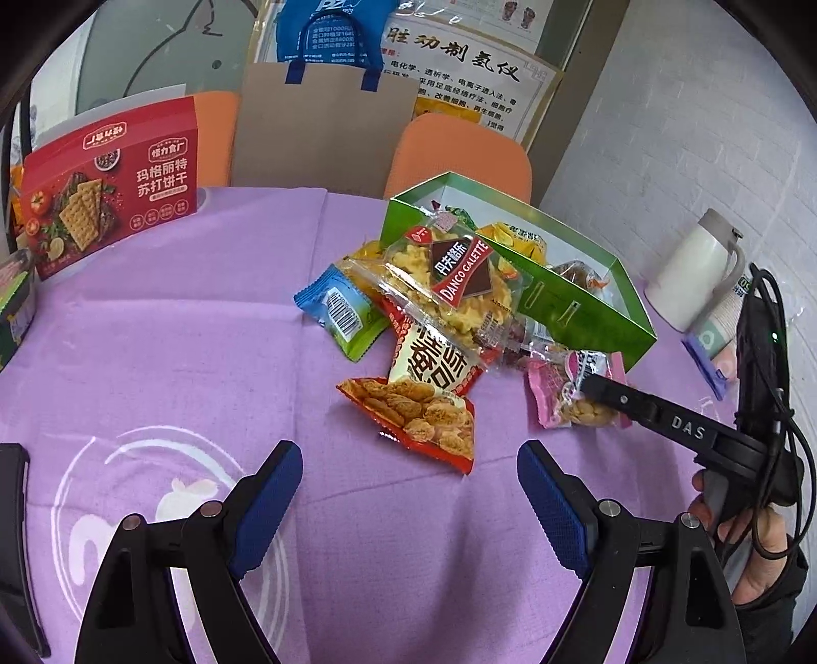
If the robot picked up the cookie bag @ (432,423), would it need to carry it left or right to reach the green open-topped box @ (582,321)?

right

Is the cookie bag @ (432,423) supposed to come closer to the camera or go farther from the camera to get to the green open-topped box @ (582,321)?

farther

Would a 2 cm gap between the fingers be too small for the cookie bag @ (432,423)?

yes

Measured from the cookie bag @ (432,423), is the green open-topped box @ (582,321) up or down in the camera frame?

up

